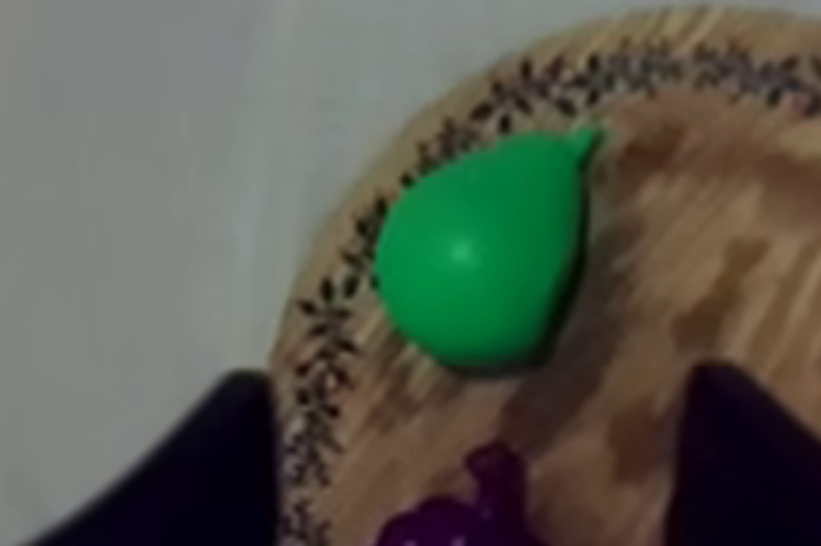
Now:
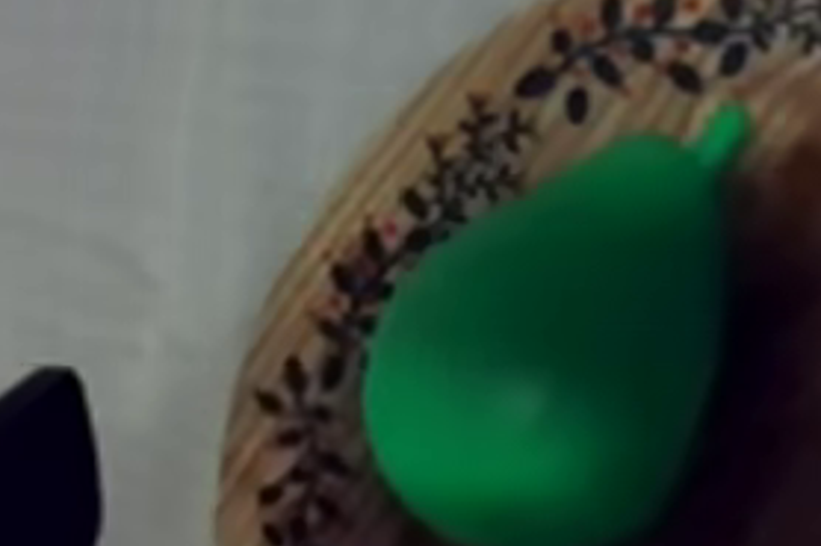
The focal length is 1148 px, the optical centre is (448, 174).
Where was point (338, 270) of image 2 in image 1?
[359, 222]
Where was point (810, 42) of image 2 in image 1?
[636, 86]
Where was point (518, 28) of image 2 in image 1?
[473, 81]
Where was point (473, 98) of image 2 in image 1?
[446, 120]
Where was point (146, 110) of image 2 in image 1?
[239, 137]
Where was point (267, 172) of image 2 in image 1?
[316, 173]
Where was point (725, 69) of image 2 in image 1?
[588, 102]
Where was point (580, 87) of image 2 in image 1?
[507, 114]
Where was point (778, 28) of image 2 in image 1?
[618, 78]
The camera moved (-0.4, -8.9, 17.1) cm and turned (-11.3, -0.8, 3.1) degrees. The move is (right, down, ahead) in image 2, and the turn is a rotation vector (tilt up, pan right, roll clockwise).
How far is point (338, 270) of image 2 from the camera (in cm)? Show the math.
In image 1: (359, 222)
Lens distortion: small
With the camera's turn undone = (359, 222) rotated by (11.3, 0.8, -3.1) degrees = (371, -1)
Parallax in y = -1 - 270 = -271 px
Pixels from centre = -1 - 174 = -175 px
Depth = (focal length * move down - pixels from centre * move ahead) / parallax = (1148 * (-8.9) - (-175) * 17.1) / (-271) = (-10217.2 - (-2992.5)) / (-271) = -7224.7 / (-271) = 26.7 cm
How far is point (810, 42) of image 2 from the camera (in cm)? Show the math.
In image 1: (636, 86)
Lens distortion: too large to triangulate
Estimated depth: about 22.5 cm
